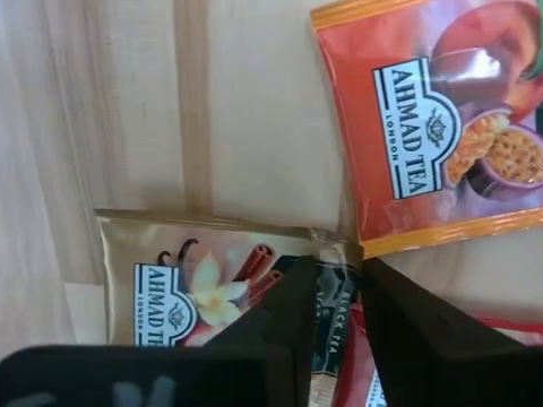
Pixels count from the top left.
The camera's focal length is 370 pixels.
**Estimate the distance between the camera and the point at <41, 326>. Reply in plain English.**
The point at <41, 326> is at a depth of 12.5 cm.

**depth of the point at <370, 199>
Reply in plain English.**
From the lens, the point at <370, 199> is about 8.9 cm away.

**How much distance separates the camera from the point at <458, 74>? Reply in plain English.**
The camera is separated from the point at <458, 74> by 7.5 cm.

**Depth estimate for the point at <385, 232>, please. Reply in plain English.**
The range from the camera to the point at <385, 232> is 9.1 cm.

